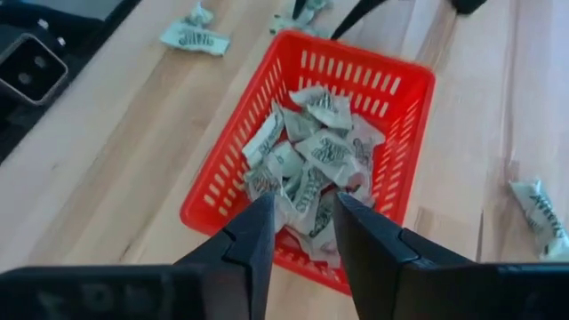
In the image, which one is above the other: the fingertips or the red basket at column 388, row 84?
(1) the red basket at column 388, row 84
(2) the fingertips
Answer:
(1)
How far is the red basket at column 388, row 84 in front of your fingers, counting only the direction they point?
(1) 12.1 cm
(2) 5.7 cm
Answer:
(1)
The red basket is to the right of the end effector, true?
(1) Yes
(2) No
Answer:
(1)
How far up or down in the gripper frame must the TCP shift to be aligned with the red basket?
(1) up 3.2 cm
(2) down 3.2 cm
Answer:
(1)
